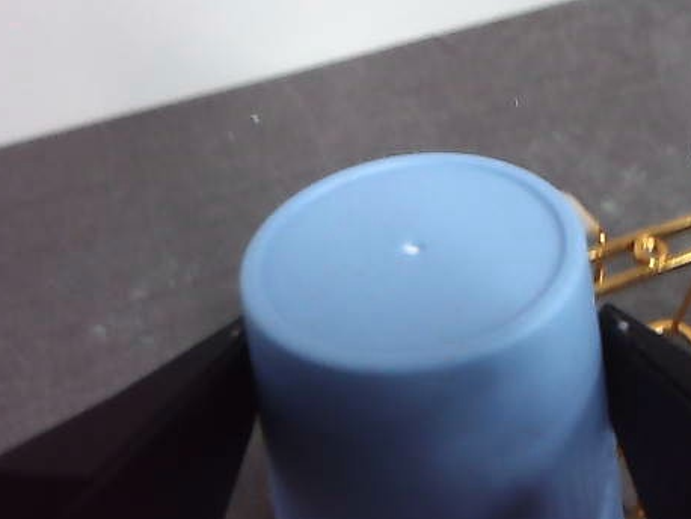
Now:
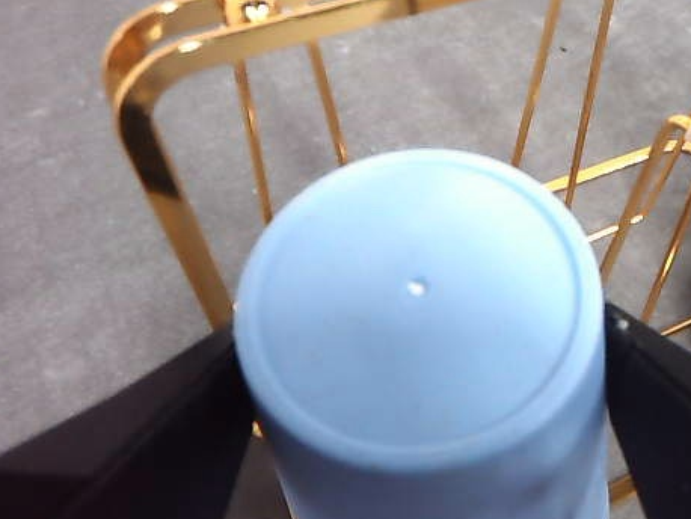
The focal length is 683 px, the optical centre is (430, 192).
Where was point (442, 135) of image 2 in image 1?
hidden
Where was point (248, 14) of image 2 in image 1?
moved
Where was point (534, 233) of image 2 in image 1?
moved
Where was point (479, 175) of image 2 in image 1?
moved
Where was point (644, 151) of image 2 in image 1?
hidden
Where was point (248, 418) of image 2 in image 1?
on the gripper
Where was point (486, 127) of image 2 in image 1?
hidden
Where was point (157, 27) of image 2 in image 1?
moved
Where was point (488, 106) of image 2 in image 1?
hidden
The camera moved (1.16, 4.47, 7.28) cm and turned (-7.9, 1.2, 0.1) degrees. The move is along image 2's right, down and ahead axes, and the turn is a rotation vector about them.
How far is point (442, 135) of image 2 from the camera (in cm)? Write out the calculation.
Same point in image 1: hidden, so can't triangulate
Estimated depth ≈ 34.5 cm
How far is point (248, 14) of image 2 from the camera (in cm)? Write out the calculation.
Same point in image 1: it moved, so can't triangulate
Estimated depth ≈ 11.0 cm
